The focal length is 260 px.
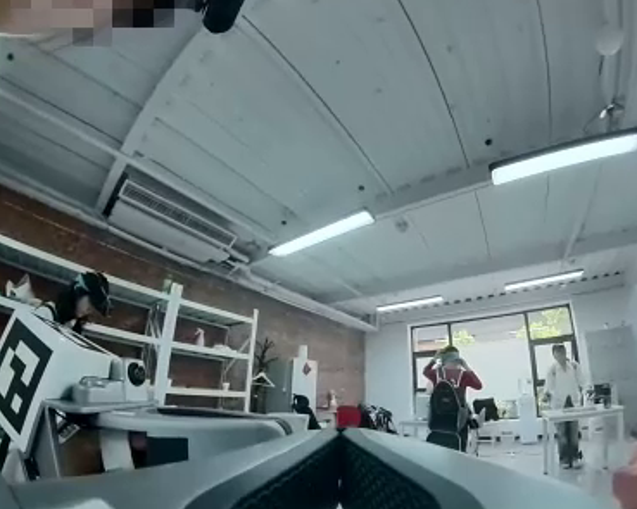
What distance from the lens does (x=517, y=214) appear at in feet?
7.988

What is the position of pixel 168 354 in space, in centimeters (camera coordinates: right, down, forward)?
(-139.5, 85.9, 212.7)

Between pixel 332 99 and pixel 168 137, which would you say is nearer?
pixel 332 99

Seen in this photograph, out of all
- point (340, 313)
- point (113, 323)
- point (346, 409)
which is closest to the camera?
point (113, 323)

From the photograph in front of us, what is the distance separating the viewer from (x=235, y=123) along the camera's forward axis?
188.5 cm

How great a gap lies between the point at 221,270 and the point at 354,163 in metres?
2.210

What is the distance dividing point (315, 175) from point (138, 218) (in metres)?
1.783

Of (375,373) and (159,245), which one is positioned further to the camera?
(375,373)

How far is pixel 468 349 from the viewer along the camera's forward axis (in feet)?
15.144

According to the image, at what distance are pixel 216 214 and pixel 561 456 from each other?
16.325 feet

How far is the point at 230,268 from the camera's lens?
3.367m

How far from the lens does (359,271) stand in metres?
4.043

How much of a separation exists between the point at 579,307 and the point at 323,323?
509.1 centimetres

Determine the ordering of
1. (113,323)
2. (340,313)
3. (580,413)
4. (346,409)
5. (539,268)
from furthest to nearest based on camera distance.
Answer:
(340,313) > (346,409) > (539,268) > (113,323) > (580,413)

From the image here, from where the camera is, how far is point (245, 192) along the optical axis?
8.423 feet

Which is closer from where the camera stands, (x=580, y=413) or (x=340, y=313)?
(x=580, y=413)

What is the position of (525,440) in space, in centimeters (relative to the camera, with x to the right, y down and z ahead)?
(346.4, 300.8, 284.6)

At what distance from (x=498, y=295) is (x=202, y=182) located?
542.8 cm

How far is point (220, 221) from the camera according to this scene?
294.0 centimetres

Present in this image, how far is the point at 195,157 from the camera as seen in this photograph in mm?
2177

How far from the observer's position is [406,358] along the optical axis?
5125 mm

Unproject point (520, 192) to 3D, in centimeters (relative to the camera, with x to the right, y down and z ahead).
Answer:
(194.2, -69.2, 215.2)

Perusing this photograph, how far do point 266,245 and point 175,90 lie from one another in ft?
6.950
